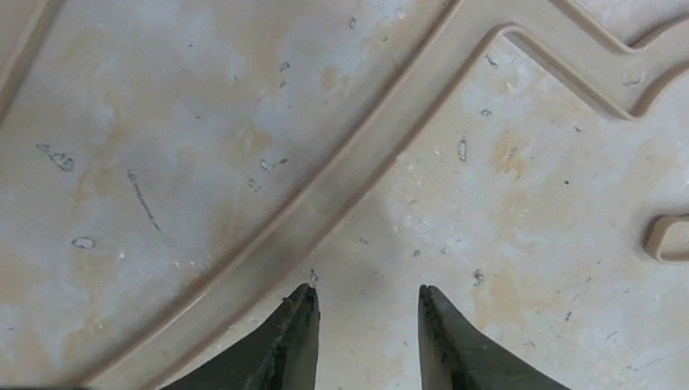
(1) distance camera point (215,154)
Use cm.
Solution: Approx. 15.5 centimeters.
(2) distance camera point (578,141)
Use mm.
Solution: Approx. 164 millimeters.
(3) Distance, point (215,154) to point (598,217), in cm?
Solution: Approx. 12.3 centimeters.
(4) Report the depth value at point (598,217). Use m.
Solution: Approx. 0.172 meters.
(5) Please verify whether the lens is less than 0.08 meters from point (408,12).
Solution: Nope.
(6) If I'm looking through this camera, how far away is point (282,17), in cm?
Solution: Approx. 14.8 centimeters.
